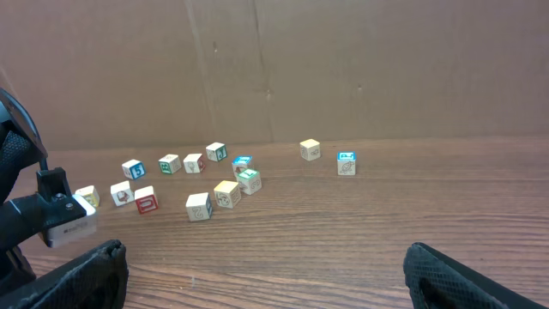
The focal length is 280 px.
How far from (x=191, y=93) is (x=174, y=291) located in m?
0.462

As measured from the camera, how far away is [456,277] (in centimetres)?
7.0

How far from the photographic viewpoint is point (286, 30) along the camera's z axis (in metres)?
0.549

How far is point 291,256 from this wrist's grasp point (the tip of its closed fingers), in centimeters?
26.1

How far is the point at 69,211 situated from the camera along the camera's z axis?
25.6 cm

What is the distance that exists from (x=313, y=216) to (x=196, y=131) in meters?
0.419

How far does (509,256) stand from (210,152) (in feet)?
1.661

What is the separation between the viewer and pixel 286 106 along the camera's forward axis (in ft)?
2.028

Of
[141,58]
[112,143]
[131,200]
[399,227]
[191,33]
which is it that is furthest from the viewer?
[112,143]

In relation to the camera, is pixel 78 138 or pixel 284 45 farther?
pixel 78 138

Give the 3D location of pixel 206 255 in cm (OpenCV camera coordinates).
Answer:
(-8.5, 13.2, 35.7)

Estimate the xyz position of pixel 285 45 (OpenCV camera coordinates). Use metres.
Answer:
(0.027, -0.218, 0.562)

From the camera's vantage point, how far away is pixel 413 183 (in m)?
0.441

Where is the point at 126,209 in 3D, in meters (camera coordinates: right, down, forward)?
(-0.251, 0.096, 0.478)

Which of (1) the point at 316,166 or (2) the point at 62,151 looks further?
(2) the point at 62,151

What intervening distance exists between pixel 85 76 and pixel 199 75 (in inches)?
12.98

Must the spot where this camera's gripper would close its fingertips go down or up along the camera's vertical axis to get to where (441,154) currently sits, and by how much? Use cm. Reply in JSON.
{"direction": "up", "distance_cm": 3.3}

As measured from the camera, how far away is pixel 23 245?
1.368 ft

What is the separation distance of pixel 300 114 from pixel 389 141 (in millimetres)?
199

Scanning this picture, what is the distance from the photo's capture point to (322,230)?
37.2 cm

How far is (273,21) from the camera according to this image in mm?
547

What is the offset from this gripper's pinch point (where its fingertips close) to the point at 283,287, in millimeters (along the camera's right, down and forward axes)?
(13, 111, 205)

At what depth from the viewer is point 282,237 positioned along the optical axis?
1.212ft

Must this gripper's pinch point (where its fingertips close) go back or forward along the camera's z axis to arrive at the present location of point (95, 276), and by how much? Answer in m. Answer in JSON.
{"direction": "back", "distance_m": 0.019}

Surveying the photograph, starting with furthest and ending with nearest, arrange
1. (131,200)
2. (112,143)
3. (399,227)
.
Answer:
1. (112,143)
2. (131,200)
3. (399,227)

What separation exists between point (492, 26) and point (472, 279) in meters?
0.583

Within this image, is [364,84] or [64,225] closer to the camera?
[64,225]
